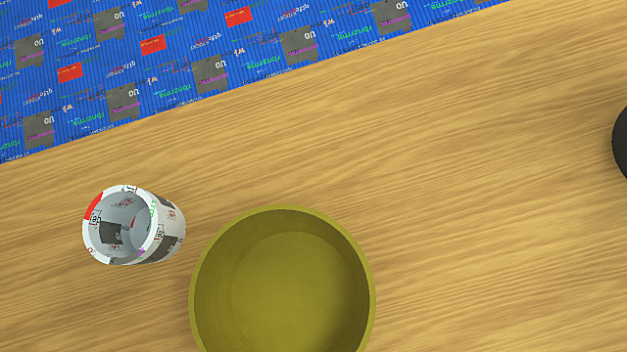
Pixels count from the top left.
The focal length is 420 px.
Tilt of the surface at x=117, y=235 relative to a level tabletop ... 87 deg
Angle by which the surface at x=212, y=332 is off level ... 82 deg
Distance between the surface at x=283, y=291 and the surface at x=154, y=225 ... 0.105 meters
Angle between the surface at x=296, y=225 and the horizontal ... 65 deg
